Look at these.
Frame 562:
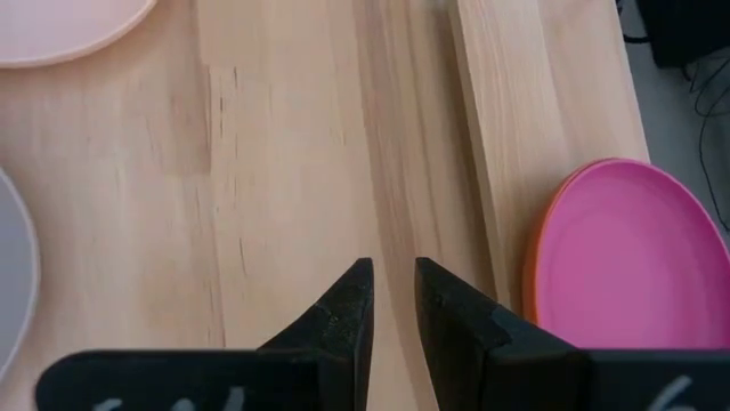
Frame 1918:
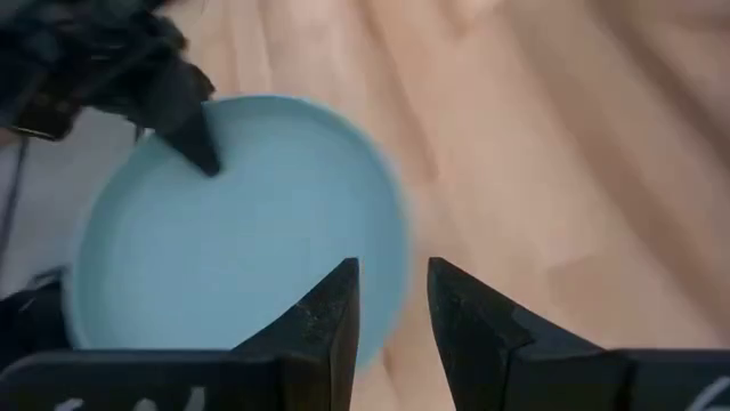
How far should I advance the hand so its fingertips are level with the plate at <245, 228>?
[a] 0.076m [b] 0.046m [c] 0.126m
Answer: [c] 0.126m
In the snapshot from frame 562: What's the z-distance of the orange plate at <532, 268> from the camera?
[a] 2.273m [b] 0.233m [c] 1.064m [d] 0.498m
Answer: [b] 0.233m
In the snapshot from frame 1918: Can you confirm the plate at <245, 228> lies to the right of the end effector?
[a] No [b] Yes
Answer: [a] No
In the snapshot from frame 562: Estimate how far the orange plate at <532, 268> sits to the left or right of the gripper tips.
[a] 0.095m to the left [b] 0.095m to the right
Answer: [b] 0.095m to the right
